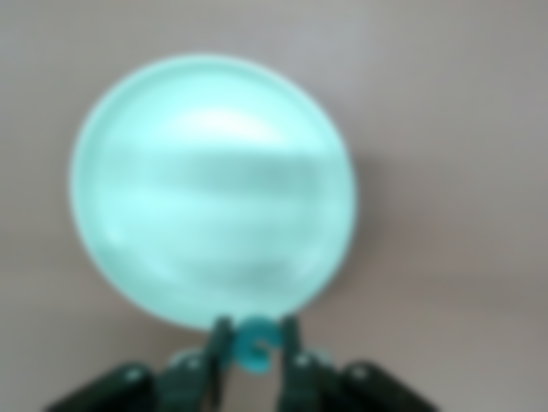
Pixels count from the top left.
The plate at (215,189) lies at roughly 9.8 inches from the camera.
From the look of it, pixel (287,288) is 10.1 inches from the camera.
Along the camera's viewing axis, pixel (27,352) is 11.6 inches out.
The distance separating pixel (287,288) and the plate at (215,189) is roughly 3.7 inches.
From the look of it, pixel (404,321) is 11.2 inches from the camera.
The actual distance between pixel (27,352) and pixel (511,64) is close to 17.8 inches.
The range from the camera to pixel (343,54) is 9.0 inches.
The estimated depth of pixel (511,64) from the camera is 9.0 inches.
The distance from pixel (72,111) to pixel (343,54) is 7.8 inches.
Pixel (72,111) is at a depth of 9.4 inches.
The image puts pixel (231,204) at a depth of 9.9 inches.
